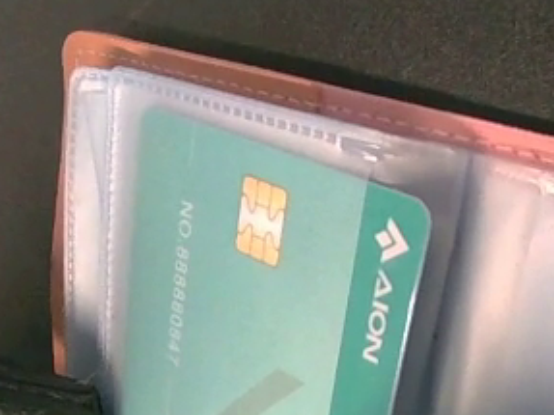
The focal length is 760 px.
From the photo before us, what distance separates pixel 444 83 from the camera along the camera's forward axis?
97mm

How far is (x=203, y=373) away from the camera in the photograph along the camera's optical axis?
11.6cm

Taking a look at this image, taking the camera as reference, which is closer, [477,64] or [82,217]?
[477,64]

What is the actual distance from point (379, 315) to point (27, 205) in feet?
0.343

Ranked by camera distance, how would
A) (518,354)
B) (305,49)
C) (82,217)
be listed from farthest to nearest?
(82,217)
(305,49)
(518,354)

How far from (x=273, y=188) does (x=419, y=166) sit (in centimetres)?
2.1

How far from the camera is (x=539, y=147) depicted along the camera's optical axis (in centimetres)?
8.5

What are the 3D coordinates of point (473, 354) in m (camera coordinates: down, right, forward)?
(0.018, 0.024, 0.089)

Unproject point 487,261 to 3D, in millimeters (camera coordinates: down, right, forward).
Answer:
(6, 25, 87)

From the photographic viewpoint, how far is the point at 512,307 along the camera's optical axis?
0.281ft

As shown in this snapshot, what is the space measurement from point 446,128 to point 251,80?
0.033 m

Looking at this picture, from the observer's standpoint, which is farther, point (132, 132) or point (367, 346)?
point (132, 132)

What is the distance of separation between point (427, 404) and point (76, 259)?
7.3 centimetres

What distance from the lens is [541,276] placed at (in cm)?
8.3

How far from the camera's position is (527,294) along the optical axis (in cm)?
8.4

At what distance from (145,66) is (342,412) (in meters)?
0.066

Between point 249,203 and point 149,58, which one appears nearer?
point 249,203

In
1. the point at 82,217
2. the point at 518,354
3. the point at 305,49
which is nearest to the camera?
the point at 518,354

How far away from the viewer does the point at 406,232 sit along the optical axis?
87 millimetres

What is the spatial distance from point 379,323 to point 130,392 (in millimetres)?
58

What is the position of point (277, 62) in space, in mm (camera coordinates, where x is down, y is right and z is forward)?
(-22, 0, 118)

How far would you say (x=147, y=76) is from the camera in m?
0.121

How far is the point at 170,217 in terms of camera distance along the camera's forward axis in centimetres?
11.8
